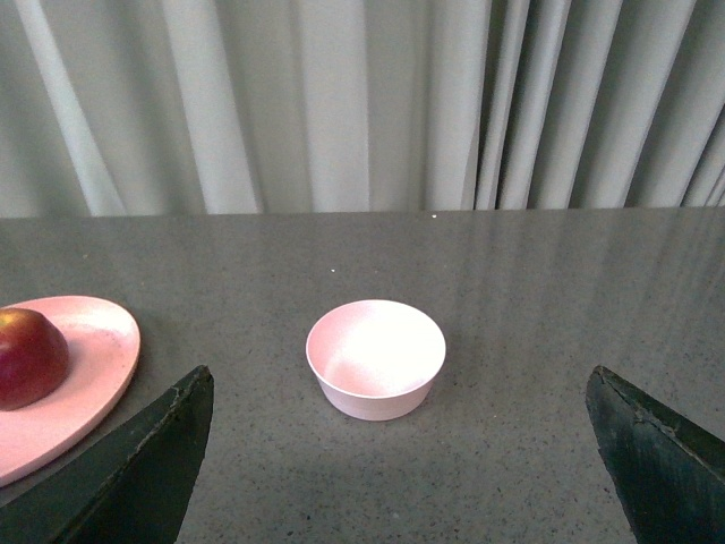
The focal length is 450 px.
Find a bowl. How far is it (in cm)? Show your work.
Location: (376, 357)
Edges: (314, 326), (431, 388)
Size in the image = √((431 - 314)² + (388 - 326)²) = 132 px
Actual size ≈ 12.2 cm
Depth = focal length · actual size / size in the image = 450 · 12.2 / 132 = 41.6 cm
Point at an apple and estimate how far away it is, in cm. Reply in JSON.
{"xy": [28, 357], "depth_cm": 37.6}
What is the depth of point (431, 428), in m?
0.373
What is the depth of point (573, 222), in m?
0.708
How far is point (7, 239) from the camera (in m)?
0.673
